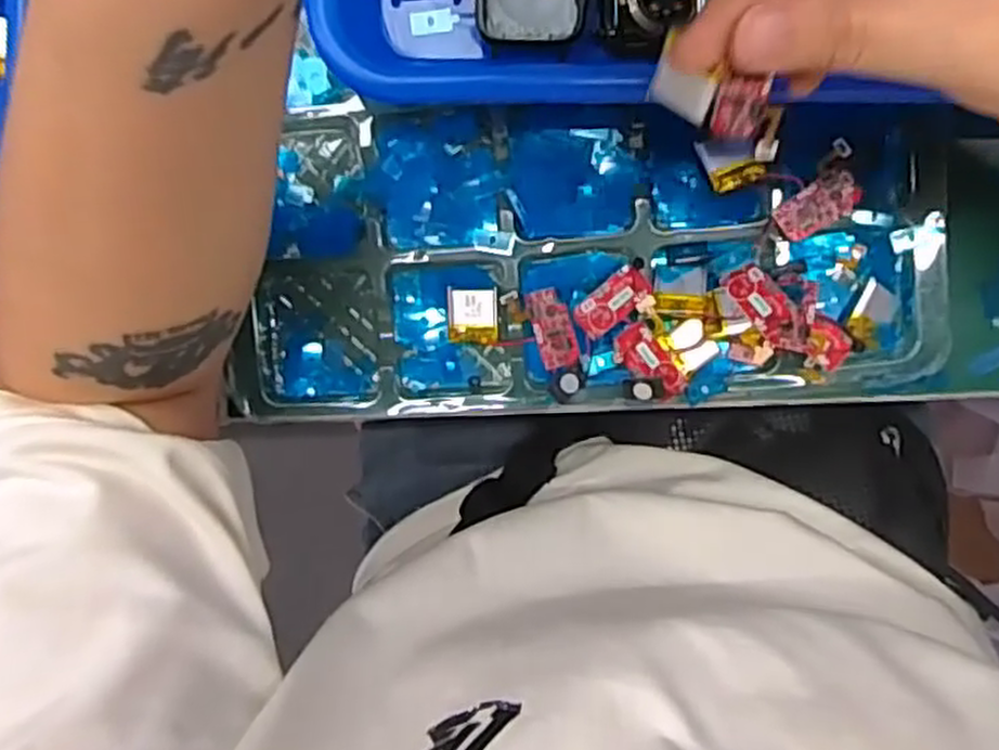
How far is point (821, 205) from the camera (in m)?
0.287
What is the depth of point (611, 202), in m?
0.289
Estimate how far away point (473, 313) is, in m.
0.303
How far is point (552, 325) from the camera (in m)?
0.303
